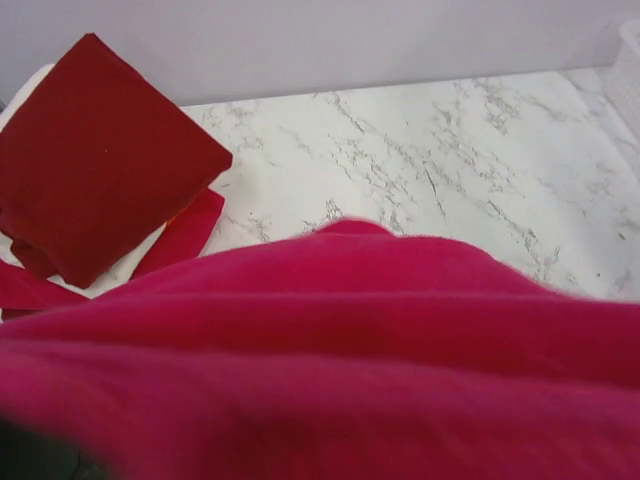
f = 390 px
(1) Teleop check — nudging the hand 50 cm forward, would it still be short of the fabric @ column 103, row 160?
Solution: No
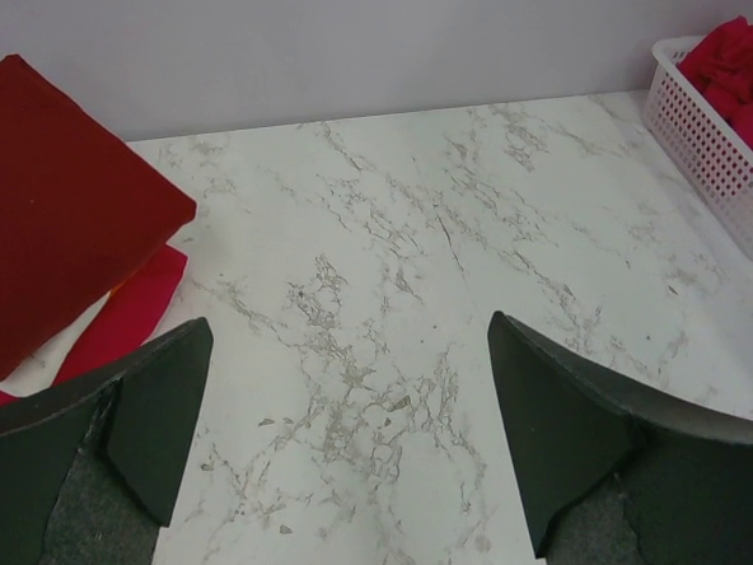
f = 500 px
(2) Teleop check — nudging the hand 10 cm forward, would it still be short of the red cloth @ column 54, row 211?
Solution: Yes
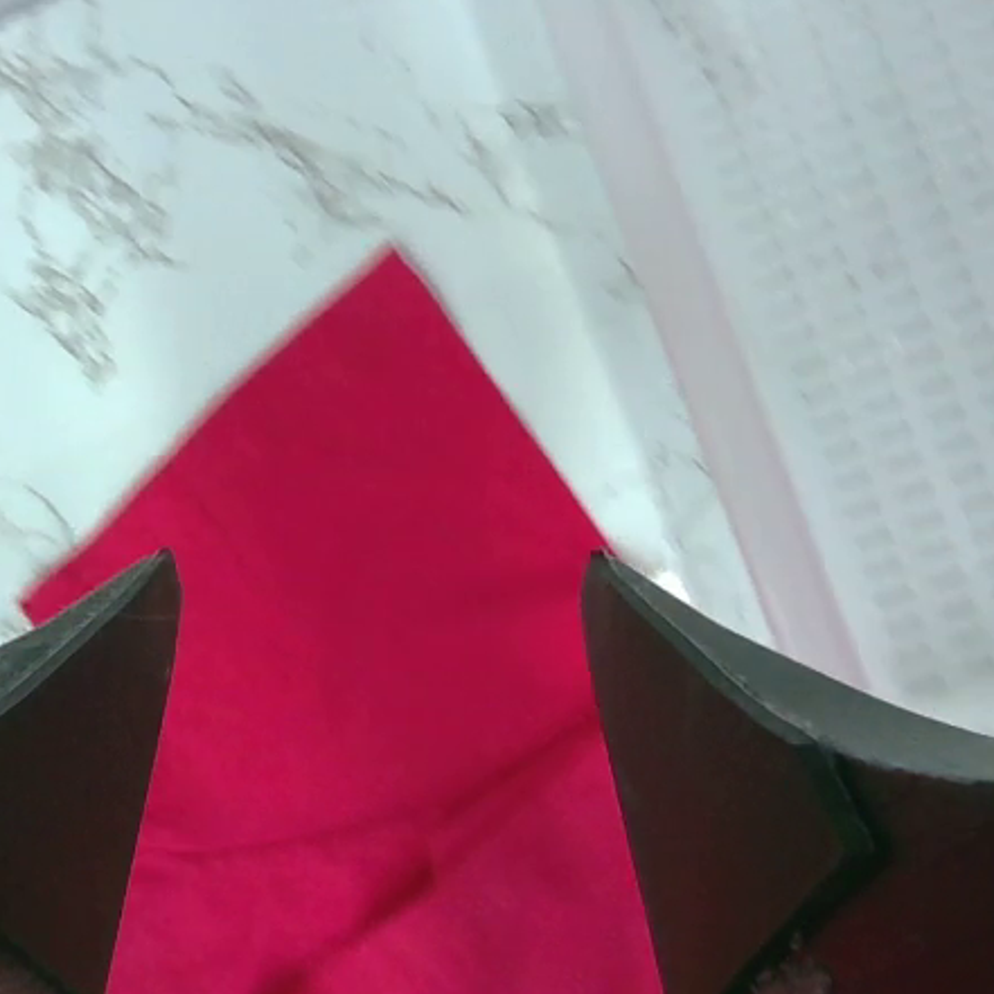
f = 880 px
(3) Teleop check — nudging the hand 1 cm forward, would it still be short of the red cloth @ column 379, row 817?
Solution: Yes
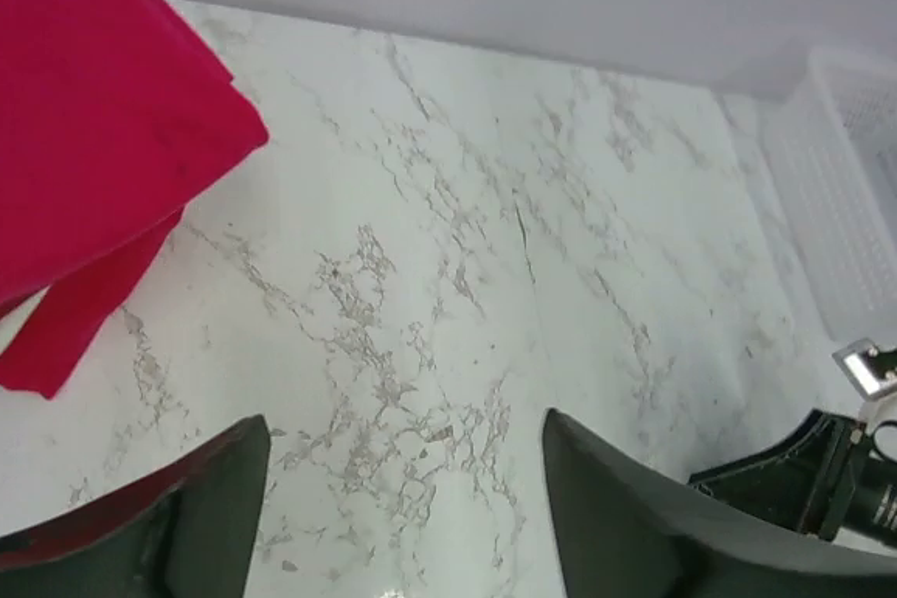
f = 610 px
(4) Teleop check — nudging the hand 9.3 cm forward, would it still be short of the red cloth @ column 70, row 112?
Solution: Yes
